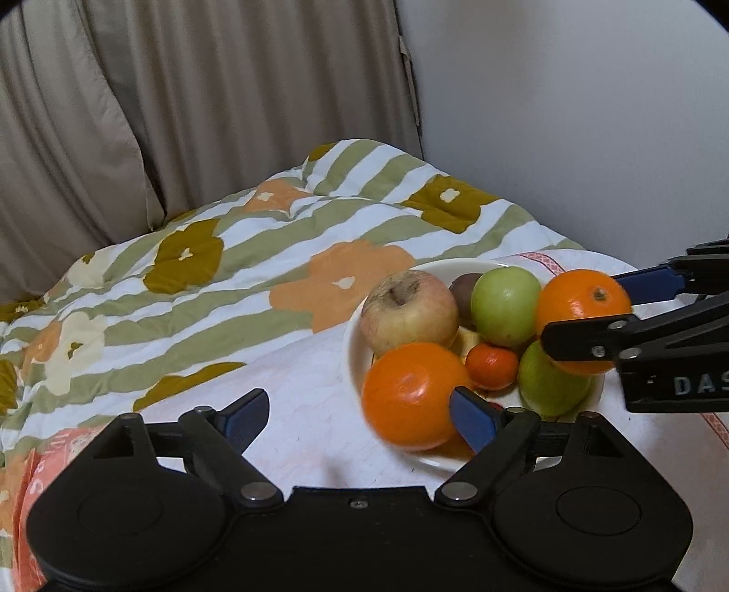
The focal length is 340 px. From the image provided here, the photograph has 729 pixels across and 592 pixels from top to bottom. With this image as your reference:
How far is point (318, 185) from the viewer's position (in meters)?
1.029

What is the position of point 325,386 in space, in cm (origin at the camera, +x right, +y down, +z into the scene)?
(-2.7, 5.7, 27.2)

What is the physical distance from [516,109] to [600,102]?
294mm

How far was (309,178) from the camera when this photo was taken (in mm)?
1069

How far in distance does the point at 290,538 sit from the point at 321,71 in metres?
1.364

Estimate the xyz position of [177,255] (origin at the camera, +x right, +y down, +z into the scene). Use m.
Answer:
(-0.497, -0.165, 0.823)

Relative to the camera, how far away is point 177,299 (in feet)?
2.367

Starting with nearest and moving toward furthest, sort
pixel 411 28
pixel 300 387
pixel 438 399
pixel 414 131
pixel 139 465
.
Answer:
pixel 139 465 < pixel 438 399 < pixel 300 387 < pixel 411 28 < pixel 414 131

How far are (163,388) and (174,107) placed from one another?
0.955 metres

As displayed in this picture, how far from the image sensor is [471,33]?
72.2 cm

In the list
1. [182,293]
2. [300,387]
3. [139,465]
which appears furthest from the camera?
[182,293]

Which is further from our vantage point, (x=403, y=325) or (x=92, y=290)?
(x=92, y=290)

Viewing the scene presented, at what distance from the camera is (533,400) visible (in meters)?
0.198

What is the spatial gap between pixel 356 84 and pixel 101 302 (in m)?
1.168

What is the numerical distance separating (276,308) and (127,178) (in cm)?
74.8

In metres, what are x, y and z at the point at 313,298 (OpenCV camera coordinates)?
(-0.085, -0.032, 0.628)

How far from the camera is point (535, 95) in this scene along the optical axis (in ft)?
2.219

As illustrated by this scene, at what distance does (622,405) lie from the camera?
0.204 meters

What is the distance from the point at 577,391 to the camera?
182 mm

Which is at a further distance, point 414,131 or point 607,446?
point 414,131

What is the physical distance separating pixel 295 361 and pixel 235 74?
3.722 ft

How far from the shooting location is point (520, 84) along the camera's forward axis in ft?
2.291

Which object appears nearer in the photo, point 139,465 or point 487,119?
point 139,465
